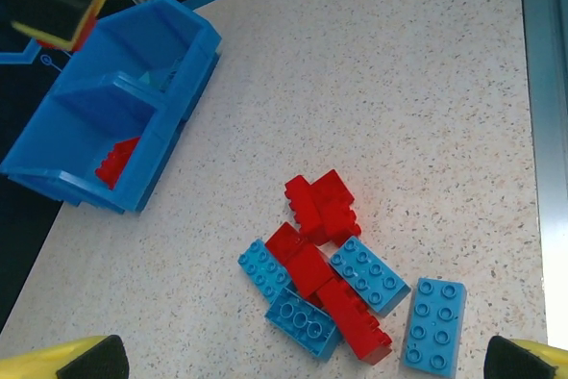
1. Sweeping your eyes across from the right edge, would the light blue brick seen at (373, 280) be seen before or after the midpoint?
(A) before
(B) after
(A)
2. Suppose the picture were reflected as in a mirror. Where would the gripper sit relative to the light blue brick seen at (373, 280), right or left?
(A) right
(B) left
(A)
